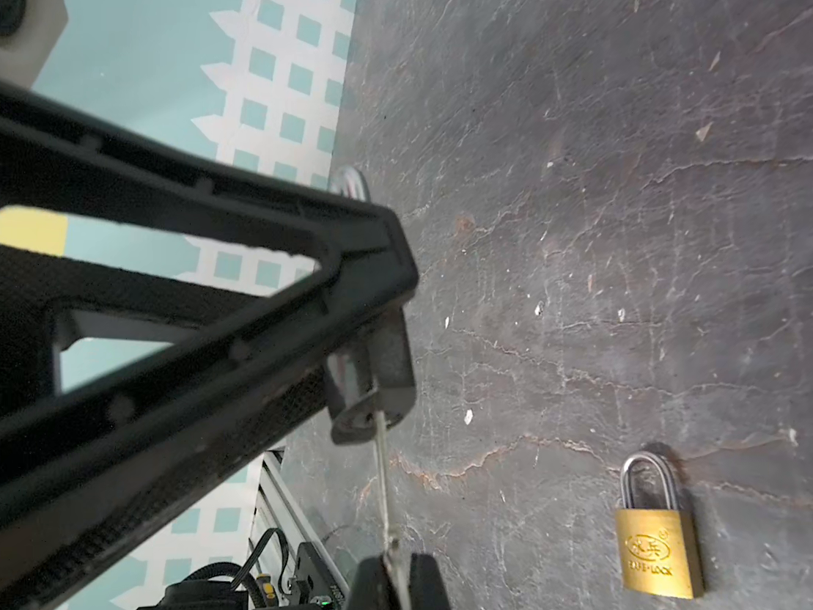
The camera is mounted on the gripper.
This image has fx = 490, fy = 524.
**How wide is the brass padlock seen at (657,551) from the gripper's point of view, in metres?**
Best guess: 0.024 metres.

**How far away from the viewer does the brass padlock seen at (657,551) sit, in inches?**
Roughly 6.3 inches from the viewpoint.

